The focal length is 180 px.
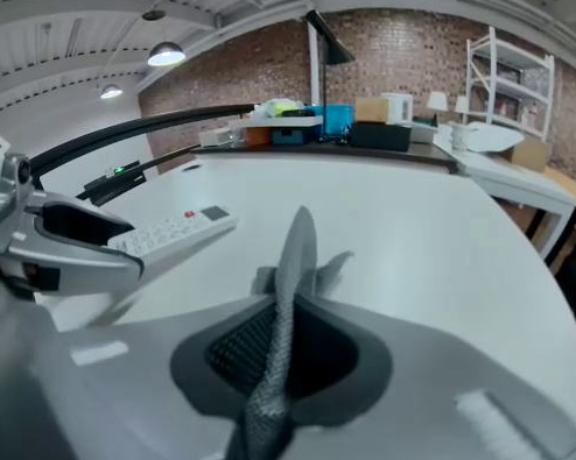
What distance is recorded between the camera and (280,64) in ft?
6.594

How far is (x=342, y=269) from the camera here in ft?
0.475

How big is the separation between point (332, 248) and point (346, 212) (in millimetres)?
68

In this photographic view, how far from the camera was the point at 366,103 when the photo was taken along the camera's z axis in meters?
0.465

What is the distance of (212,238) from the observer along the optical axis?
192mm

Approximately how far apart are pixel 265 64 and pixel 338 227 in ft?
10.668

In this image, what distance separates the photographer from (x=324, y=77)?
491 millimetres

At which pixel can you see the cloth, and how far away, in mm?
(285, 304), 101 mm

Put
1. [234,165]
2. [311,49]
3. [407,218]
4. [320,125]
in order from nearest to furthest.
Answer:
[407,218], [234,165], [320,125], [311,49]

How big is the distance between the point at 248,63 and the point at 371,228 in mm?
3468

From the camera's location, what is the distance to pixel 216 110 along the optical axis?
3.127 feet

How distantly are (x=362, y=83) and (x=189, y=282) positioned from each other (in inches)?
109.76

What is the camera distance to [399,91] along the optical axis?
1634 millimetres

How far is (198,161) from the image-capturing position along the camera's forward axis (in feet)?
1.687

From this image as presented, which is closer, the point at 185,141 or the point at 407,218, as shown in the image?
the point at 407,218

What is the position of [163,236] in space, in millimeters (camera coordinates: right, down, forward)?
(-112, 8, 140)

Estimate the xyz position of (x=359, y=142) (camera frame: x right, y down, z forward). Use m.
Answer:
(0.243, -0.290, 0.522)

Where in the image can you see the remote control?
[175,230]

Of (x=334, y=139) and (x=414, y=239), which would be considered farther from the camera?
(x=334, y=139)
